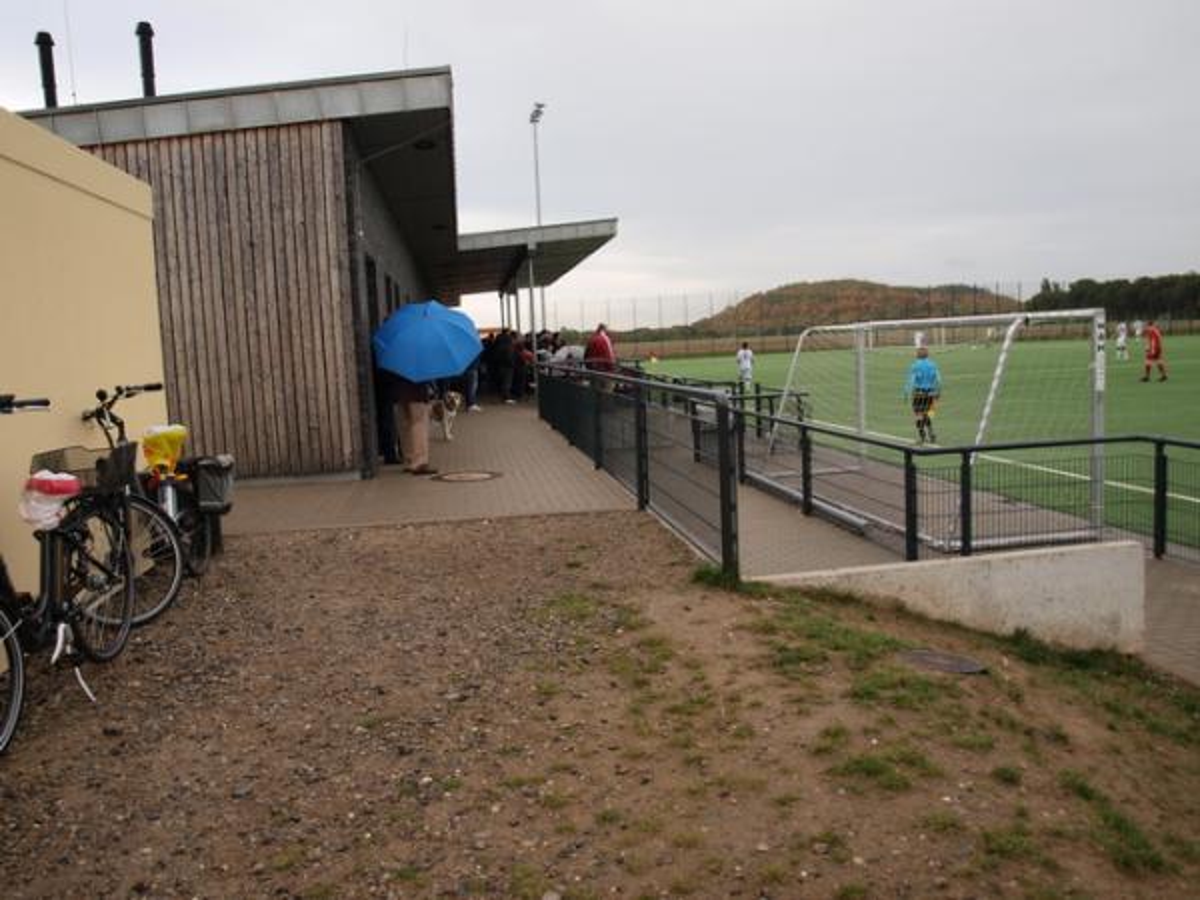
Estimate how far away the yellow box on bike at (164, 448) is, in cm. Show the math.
Edge pixels: (167, 424), (167, 472)
True span: about 29.4 cm
Span in the image = 472 - 424 = 48 px
Focal length: about 1090 px
Depth = focal length * true span / span in the image = 1090 * 29.4 / 48 = 667.6 cm
